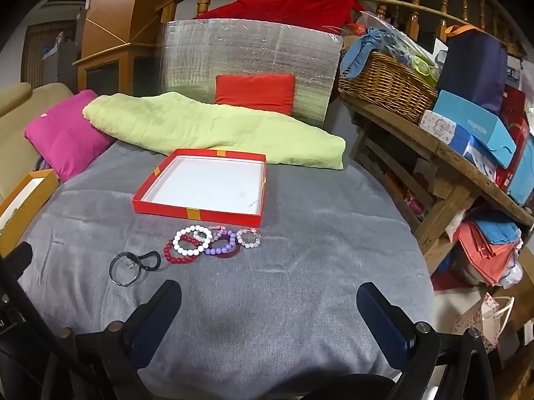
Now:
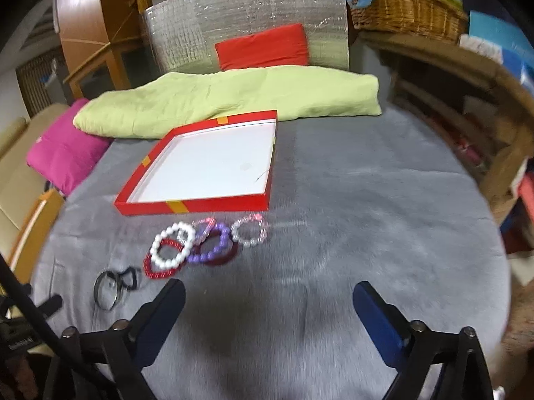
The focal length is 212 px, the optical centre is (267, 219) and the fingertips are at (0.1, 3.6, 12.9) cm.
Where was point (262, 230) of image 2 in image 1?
[256, 239]
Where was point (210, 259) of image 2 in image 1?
[224, 252]
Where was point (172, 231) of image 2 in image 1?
[189, 230]
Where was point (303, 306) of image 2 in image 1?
[284, 287]
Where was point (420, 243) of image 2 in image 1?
[358, 259]
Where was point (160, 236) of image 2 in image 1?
[180, 232]
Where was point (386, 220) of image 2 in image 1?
[337, 244]
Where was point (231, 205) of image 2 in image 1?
[234, 219]
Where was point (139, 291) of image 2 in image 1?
[159, 271]
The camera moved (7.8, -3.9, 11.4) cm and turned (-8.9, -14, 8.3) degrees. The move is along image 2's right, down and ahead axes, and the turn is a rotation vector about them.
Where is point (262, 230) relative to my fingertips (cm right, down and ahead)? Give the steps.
Same point in image 1: (256, 239)
Lens distortion: small
With the camera's turn undone = (256, 239) rotated by (8.9, 14, -8.3) degrees = (309, 204)
Shift in x = 309 − 262 = 47 px
Pixels from centre = 309 − 267 = 42 px
Depth = (focal length × move right − pixels from centre × move ahead) / shift = (212 × 7.8 − 42 × 11.4) / 47 = (1653.6 − 478.8) / 47 = 1174.8 / 47 = 25.0 cm
Right of the camera = (x − centre x) × depth / focal length = (262 − 267) × 25.0 / 212 = -0.6 cm
Down from the camera = (y − centre y) × depth / focal length = (230 − 219) × 25.0 / 212 = 1.3 cm
Offset = (right, down, depth) − fingertips = (-0.6, 1.3, 25.0) − (0.1, 3.6, 12.9) = (-0.7, -2.3, 12.1) cm
Between the fingers? no
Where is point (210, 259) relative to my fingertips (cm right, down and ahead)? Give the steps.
Same point in image 1: (224, 252)
Lens distortion: small
With the camera's turn undone = (224, 252) rotated by (8.9, 14, -8.3) degrees = (279, 220)
Shift in x = 279 − 210 = 69 px
Pixels from centre = 279 − 267 = 12 px
Depth = (focal length × move right − pixels from centre × move ahead) / shift = (212 × 7.8 − 12 × 11.4) / 69 = (1653.6 − 136.8) / 69 = 1516.8 / 69 = 22.0 cm
Right of the camera ≈ -6.1 cm
Down from the camera ≈ 4.2 cm
Offset = (right, down, depth) − fingertips = (-6.1, 4.2, 22.0) − (0.1, 3.6, 12.9) = (-6.2, 0.6, 9.1) cm
Between the fingers? no
